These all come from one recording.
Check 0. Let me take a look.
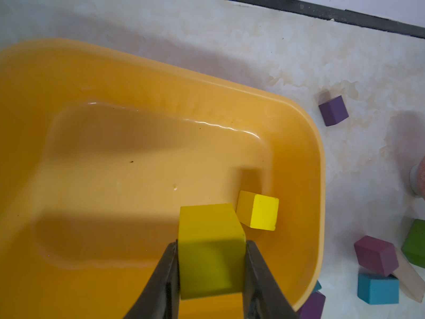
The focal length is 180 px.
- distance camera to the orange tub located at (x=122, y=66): 113 mm
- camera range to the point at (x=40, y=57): 100 mm
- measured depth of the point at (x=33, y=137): 130 mm
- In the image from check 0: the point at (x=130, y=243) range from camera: 163 mm
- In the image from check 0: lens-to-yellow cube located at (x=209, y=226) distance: 88 mm
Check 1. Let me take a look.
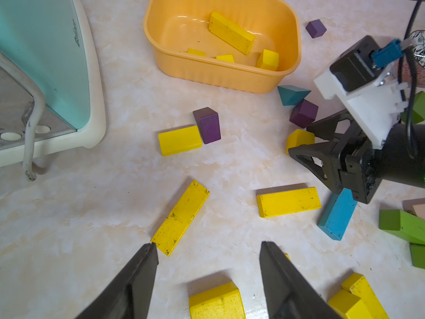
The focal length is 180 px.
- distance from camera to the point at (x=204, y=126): 267 mm
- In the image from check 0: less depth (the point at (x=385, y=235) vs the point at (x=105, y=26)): The point at (x=105, y=26)
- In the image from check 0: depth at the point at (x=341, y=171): 261 mm
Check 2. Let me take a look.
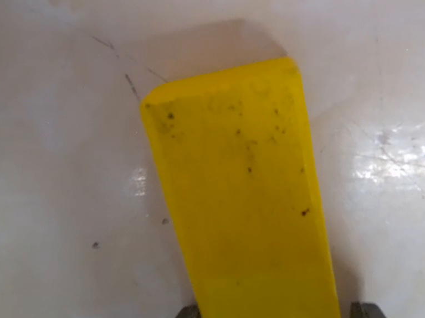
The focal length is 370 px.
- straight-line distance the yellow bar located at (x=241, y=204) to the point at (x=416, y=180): 45 mm
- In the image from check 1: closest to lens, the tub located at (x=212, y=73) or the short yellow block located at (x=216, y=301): The short yellow block
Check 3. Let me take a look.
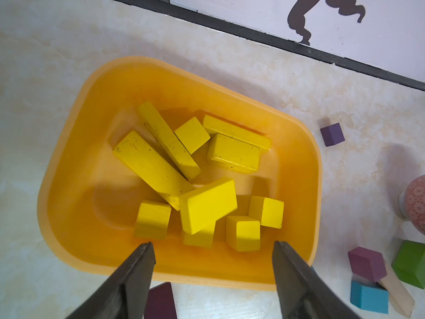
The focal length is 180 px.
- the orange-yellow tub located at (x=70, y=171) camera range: 138 mm
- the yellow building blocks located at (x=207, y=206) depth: 166 mm
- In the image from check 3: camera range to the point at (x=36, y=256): 165 mm
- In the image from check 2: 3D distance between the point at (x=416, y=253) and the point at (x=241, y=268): 48 mm
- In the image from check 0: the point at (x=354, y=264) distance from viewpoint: 257 mm
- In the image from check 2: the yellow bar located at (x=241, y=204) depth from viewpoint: 73 mm
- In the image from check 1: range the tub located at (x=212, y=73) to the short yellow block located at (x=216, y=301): 283 mm
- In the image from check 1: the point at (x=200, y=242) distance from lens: 242 mm
